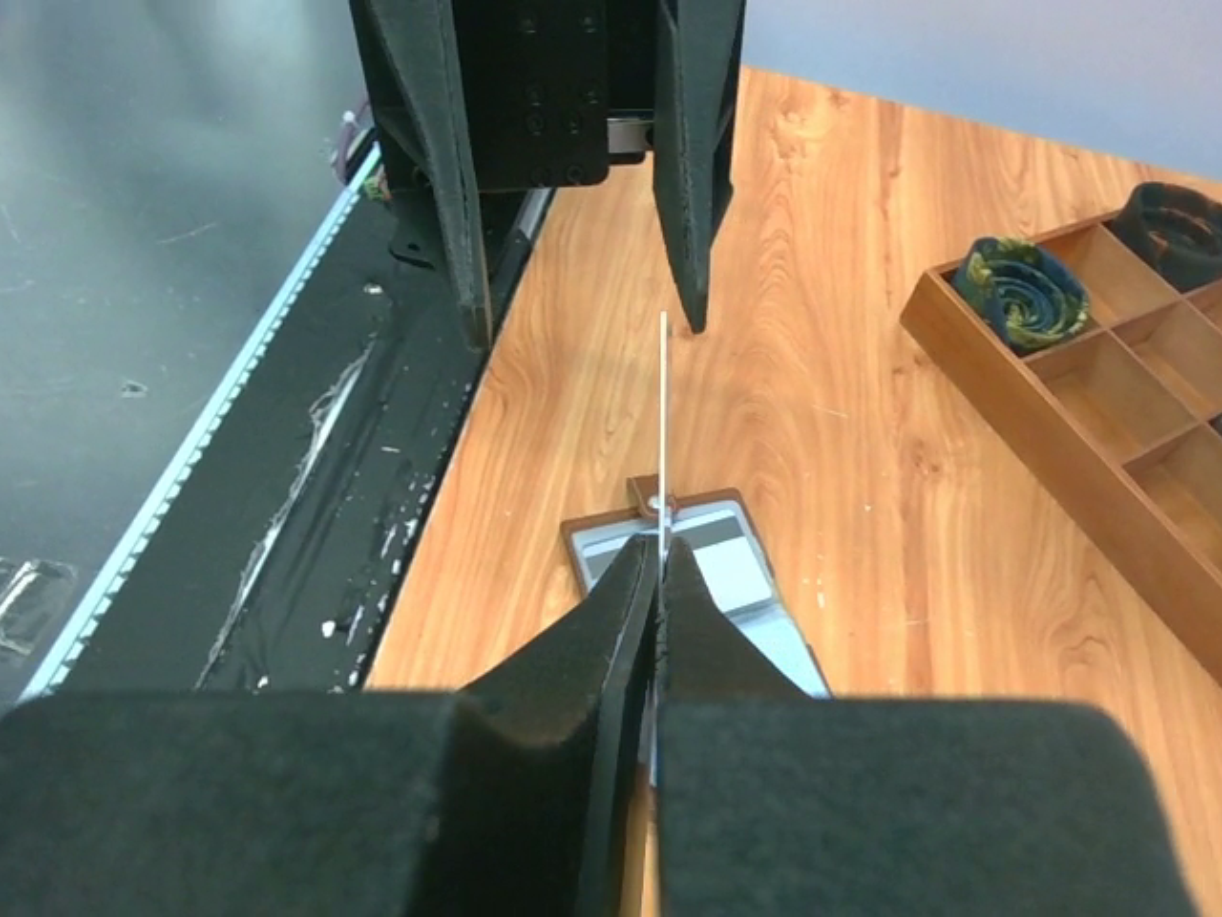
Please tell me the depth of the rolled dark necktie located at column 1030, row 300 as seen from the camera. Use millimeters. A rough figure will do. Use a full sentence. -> The rolled dark necktie located at column 1030, row 300 appears at a camera distance of 547 millimetres.
